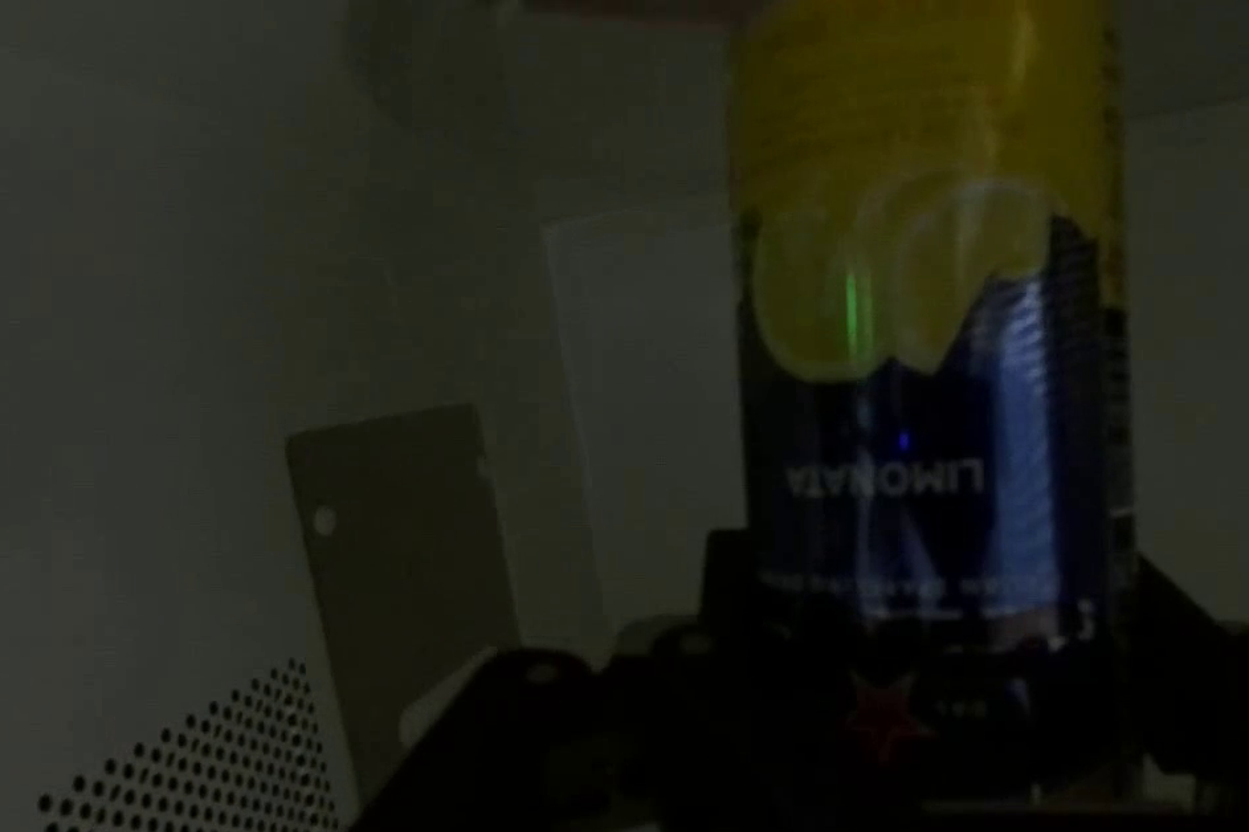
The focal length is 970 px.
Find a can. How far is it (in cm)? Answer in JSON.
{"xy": [926, 167], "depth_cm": 12.6}
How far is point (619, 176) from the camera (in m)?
0.37
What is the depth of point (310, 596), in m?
0.24
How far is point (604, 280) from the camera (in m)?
0.44
